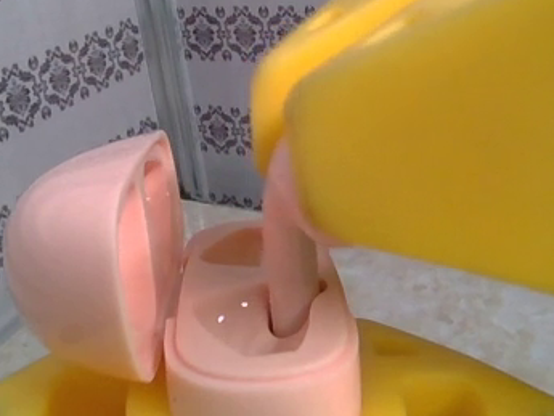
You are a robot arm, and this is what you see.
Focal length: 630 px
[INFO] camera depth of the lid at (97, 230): 7 cm.
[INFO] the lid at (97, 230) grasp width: 2 cm.
